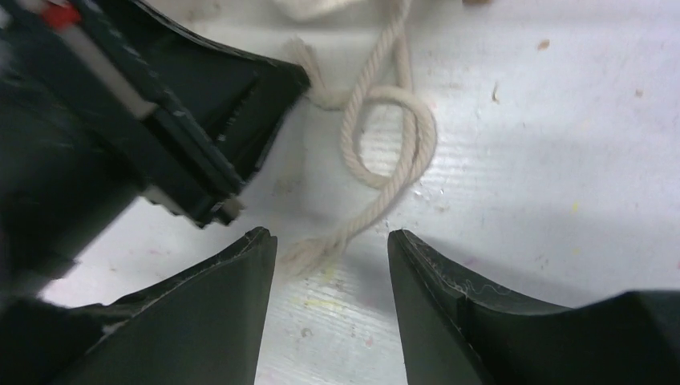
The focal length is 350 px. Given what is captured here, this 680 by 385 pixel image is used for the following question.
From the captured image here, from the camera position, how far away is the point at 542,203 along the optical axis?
15.3 cm

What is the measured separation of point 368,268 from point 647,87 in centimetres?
14.4

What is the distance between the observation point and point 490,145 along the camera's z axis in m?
0.161

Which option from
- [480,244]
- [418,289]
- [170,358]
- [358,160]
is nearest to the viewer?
[170,358]

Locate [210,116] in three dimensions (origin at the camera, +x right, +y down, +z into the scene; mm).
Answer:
(-52, -31, 144)

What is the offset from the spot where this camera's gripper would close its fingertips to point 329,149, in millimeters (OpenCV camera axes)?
(-1, -41, 41)

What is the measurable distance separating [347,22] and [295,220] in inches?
4.46

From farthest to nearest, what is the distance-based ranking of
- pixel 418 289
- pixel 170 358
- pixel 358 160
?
pixel 358 160, pixel 418 289, pixel 170 358

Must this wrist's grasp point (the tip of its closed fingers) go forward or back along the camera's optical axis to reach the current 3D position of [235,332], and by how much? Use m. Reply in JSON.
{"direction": "back", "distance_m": 0.054}

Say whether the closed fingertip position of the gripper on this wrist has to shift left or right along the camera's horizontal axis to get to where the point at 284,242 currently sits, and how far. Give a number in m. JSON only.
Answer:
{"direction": "left", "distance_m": 0.027}

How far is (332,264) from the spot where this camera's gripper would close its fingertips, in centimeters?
4.3

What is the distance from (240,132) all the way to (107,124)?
0.205 ft

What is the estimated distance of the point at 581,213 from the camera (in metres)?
0.147

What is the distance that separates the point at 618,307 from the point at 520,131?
14.2cm

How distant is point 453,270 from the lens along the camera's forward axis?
94mm

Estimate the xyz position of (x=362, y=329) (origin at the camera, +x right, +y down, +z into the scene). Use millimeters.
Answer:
(13, 71, 180)

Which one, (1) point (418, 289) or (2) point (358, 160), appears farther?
(2) point (358, 160)

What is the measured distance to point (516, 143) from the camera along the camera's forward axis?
0.517 feet

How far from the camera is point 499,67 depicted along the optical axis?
16.1 centimetres

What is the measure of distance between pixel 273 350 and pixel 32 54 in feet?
0.566

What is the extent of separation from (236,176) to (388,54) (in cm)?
10.2

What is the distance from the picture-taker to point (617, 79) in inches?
5.69

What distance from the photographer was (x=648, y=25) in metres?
0.142

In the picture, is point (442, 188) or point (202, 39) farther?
point (442, 188)

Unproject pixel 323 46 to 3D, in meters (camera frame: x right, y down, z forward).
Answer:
(-0.008, -0.082, 0.194)

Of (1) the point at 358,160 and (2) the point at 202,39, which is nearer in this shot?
(2) the point at 202,39

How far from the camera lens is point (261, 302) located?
0.413ft
